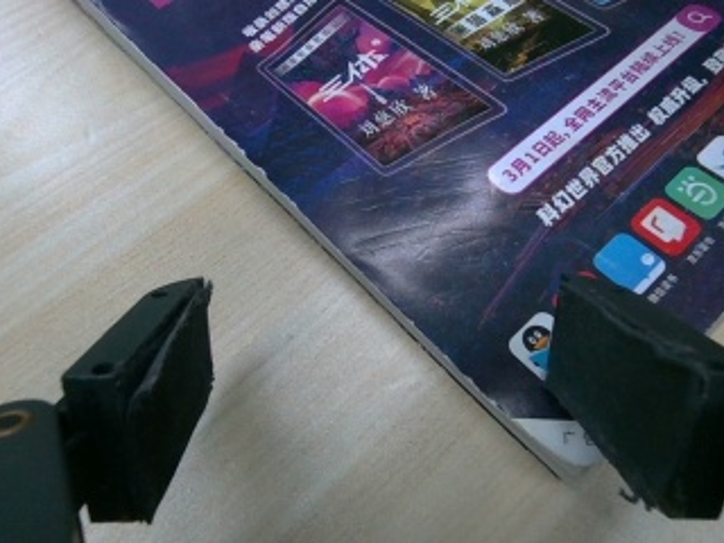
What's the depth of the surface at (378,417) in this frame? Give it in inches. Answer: 4.3 inches
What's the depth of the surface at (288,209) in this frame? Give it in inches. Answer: 5.1 inches
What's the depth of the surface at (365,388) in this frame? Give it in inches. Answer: 4.5 inches
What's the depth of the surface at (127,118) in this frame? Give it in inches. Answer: 5.9 inches
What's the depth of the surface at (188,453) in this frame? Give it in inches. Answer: 4.2 inches
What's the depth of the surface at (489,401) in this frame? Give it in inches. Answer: 4.2 inches
